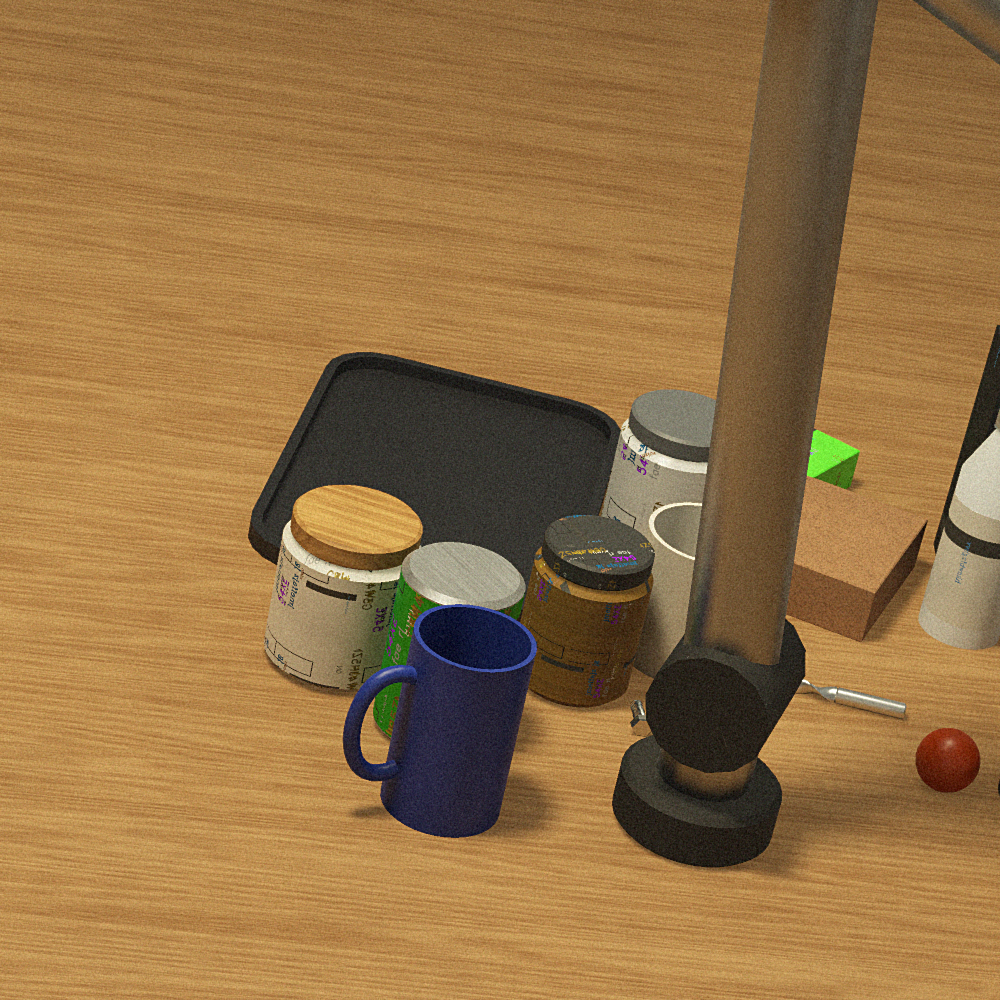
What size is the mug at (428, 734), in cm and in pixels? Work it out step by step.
True size ≈ 13.0 cm
Opposite edges: (408, 826), (459, 604)
Size in the image = √((459 - 408)² + (826 - 604)²) = 228 px
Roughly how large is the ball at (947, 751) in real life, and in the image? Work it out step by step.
True size ≈ 3.9 cm
Opposite edges: (947, 728), (947, 792)
Size in the image = 792 - 728 = 64 px
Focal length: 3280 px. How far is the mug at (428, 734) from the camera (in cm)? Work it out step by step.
Distance = focal length × true size / size in the image = 3280 × 13.0 / 228 = 187.0 cm
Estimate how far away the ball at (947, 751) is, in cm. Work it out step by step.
Distance = focal length × true size / size in the image = 3280 × 3.9 / 64 = 199.9 cm
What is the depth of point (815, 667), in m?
2.125
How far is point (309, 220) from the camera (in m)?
2.578
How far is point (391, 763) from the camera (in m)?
1.878
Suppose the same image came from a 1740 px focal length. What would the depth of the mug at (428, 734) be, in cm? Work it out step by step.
Distance = focal length × true size / size in the image = 1740 × 13.0 / 228 = 99.2 cm
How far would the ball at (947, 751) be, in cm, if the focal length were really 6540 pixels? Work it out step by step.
Distance = focal length × true size / size in the image = 6540 × 3.9 / 64 = 398.5 cm
